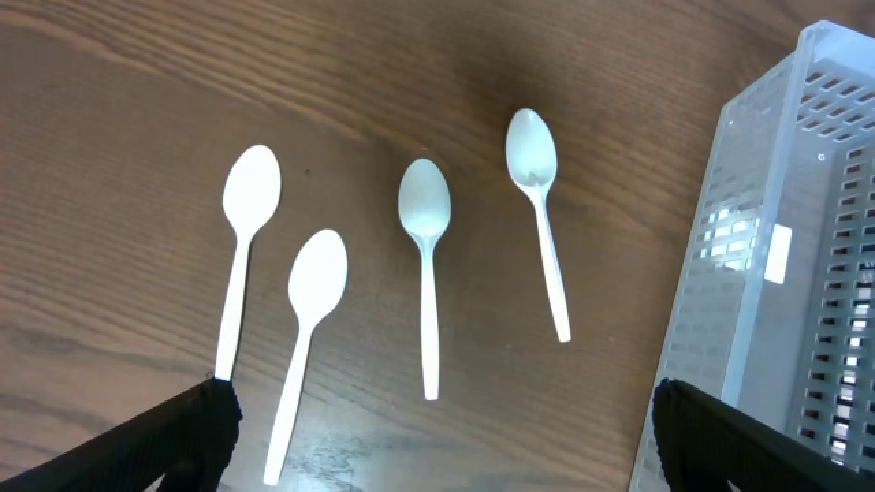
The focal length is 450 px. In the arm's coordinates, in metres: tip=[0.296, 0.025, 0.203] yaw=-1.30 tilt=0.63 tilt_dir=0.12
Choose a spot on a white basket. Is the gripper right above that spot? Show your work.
White basket: pixel (770, 335)
Where the gripper would land: (404, 346)
Gap right in the picture: about 0.272 m
Gap up in the picture: about 0.008 m
Picture right, in the arm's axes = (cos(yaw), sin(yaw)) = (cos(-1.30), sin(-1.30)) = (0.267, -0.964)
Picture up, in the arm's axes = (-sin(yaw), cos(yaw)) = (0.964, 0.267)
Move = gap right * picture right + gap up * picture up = 0.272 * (0.267, -0.964) + 0.008 * (0.964, 0.267) = (0.080, -0.260) m
Target = tip + move = (0.296, 0.025) + (0.080, -0.260) = (0.376, -0.235) m
Length of the move = sqrt(0.080^2 + (-0.260)^2) = 0.272 m
Lined up (within 0.02 m)? 0.272 >= 0.02, so no
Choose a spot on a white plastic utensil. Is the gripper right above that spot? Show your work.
White plastic utensil: pixel (529, 148)
Where the gripper would land: (404, 346)
Gap right in the picture: about 0.088 m
Gap up in the picture: about 0.142 m
Picture right, in the arm's axes = (cos(yaw), sin(yaw)) = (cos(-1.30), sin(-1.30)) = (0.267, -0.964)
Picture up, in the arm's axes = (-sin(yaw), cos(yaw)) = (0.964, 0.267)
Move = gap right * picture right + gap up * picture up = 0.088 * (0.267, -0.964) + 0.142 * (0.964, 0.267) = (0.160, -0.047) m
Target = tip + move = (0.296, 0.025) + (0.160, -0.047) = (0.456, -0.022) m
Length of the move = sqrt(0.160^2 + (-0.047)^2) = 0.167 m
Lined up (within 0.02 m)? 0.167 >= 0.02, so no
